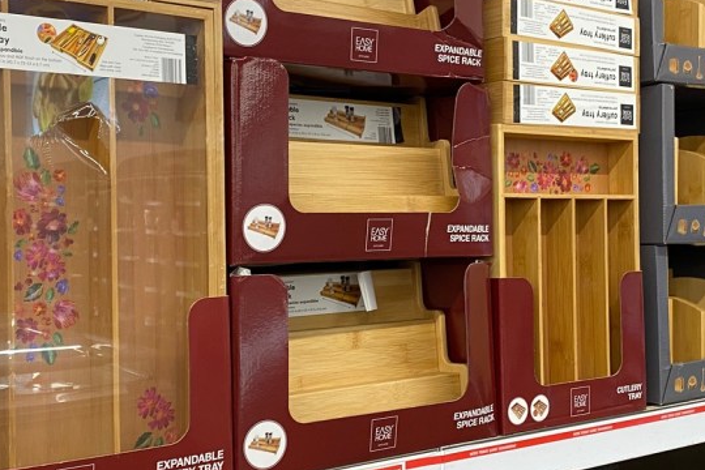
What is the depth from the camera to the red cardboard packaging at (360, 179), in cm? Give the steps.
Edges: (226, 163), (491, 163)
True size across the line of sight ~ 32.3 cm
Size in pixels = 491 - 226 = 265 px
Focal length ~ 1000 px
Depth = focal length * true size / size in pixels = 1000 * 32.3 / 265 = 121.9 cm
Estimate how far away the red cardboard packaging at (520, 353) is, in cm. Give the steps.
Edges: (520, 278), (520, 433)
True size across the line of sight ~ 22.6 cm
Size in pixels = 433 - 278 = 155 px
Depth = focal length * true size / size in pixels = 1000 * 22.6 / 155 = 145.8 cm
